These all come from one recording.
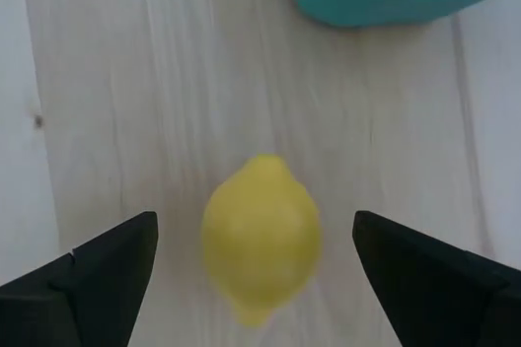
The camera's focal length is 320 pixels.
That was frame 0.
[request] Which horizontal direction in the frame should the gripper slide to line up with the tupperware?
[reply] right
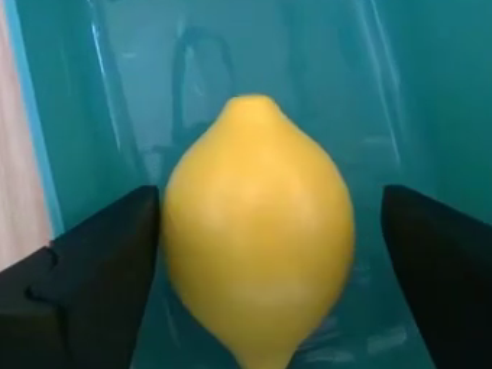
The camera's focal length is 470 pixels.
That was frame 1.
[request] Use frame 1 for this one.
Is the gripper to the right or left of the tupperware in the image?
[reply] left
